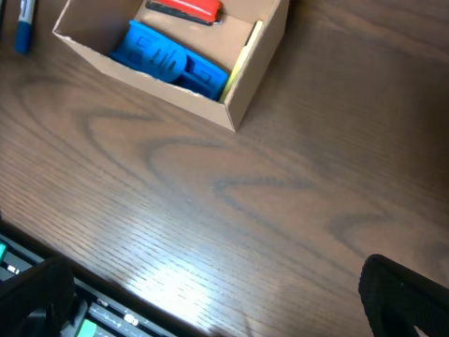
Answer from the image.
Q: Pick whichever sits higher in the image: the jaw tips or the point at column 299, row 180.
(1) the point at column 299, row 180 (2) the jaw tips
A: 1
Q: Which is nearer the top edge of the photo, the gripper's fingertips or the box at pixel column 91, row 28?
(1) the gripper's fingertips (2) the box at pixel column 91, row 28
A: 2
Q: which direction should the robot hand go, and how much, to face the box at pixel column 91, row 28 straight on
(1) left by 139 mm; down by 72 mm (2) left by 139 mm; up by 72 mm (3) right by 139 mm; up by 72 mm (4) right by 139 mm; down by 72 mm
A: 2
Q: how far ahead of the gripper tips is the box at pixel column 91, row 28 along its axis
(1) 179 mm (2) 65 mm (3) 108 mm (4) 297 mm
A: 4
